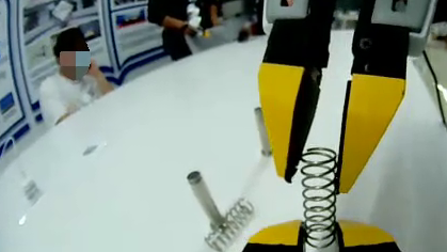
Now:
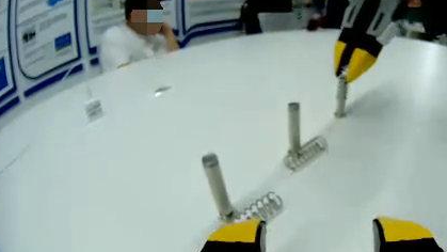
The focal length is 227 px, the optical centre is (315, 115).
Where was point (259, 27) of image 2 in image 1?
[188, 49]
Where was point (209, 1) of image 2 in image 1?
[138, 30]
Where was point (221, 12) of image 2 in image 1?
[151, 39]
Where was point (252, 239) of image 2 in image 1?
on the gripper
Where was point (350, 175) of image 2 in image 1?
hidden
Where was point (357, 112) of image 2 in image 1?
hidden
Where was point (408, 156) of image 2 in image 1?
[360, 194]
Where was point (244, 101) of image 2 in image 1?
[164, 153]
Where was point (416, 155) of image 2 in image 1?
[371, 189]
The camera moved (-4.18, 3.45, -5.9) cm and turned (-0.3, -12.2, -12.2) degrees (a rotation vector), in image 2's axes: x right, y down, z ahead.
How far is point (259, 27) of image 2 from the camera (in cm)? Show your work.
Same point in image 1: (188, 49)
Lens distortion: too large to triangulate
Estimated depth ≈ 139.6 cm
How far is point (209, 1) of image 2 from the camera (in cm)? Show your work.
Same point in image 1: (138, 30)
Lens distortion: too large to triangulate
Estimated depth ≈ 198.6 cm
